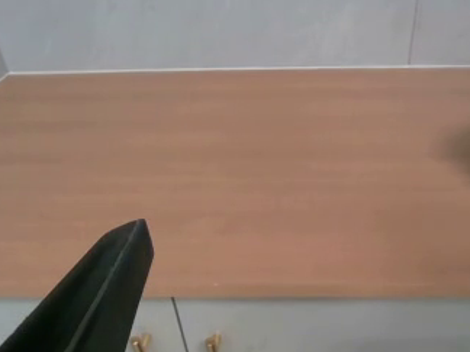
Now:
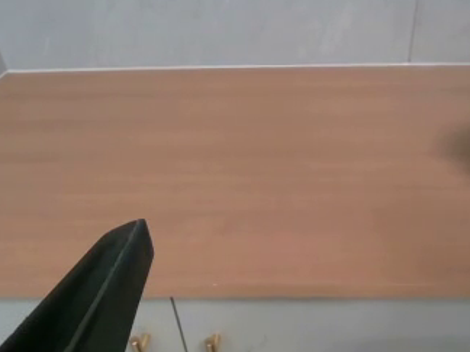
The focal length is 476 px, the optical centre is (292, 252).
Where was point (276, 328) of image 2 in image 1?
[276, 328]
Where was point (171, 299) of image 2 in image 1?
[172, 299]
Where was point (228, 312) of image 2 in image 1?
[229, 312]
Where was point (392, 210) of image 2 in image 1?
[392, 211]
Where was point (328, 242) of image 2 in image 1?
[328, 242]
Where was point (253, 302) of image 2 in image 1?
[253, 301]
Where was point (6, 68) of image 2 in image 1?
[8, 70]
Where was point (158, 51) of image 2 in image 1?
[159, 53]
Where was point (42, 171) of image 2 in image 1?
[44, 172]
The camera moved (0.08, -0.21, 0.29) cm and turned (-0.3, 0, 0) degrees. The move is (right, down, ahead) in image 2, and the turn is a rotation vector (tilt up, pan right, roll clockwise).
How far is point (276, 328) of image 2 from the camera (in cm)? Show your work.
Match in image 1: (276, 328)
Lens distortion: small
Corrected for the turn = (276, 328) rotated by (0.3, 0, 0) degrees = (276, 325)
Shift in y = 325 - 328 = -3 px, too small to triangulate
Depth ≈ 50.8 cm
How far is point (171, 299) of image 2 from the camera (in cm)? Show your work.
Match in image 1: (172, 299)
Lens distortion: small
Corrected for the turn = (172, 299) rotated by (0.3, 0, 0) degrees = (172, 296)
Shift in y = 296 - 299 = -3 px, too small to triangulate
Depth ≈ 47.3 cm
